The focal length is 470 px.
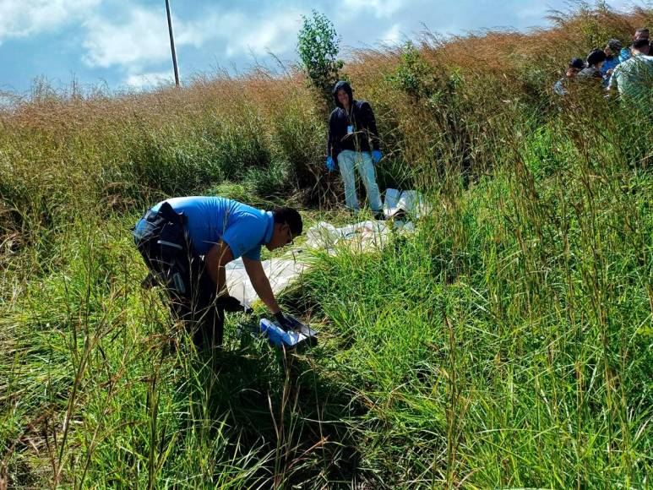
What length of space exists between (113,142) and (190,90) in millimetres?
4295

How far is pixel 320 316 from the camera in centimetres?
351

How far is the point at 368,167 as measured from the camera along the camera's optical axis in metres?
5.53

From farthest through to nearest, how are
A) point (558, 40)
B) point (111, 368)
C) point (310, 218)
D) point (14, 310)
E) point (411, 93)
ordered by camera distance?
point (558, 40), point (411, 93), point (310, 218), point (14, 310), point (111, 368)

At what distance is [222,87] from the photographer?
9.70 meters

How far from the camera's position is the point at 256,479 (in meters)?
1.99

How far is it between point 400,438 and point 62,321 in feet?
7.51

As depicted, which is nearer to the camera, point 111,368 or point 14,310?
point 111,368

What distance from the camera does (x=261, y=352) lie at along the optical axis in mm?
2875

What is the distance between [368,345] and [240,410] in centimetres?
81

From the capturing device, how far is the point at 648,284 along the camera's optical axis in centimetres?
141

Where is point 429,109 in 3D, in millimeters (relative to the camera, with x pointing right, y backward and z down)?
(1120, -5078, -1473)

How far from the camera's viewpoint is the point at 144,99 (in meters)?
10.5

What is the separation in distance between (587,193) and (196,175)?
19.6 ft

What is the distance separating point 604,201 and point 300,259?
2.26 metres

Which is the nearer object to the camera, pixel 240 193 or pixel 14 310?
pixel 14 310

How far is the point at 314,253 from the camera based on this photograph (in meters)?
3.80

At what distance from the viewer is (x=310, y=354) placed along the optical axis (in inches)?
113

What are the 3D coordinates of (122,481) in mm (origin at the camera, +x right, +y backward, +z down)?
(-701, -1608, 815)

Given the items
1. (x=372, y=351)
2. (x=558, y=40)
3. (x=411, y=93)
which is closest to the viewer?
(x=372, y=351)

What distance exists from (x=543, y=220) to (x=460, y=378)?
88 cm

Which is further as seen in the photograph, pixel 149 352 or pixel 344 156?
pixel 344 156

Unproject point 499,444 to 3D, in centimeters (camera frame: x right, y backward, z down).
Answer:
(61, -164, 70)
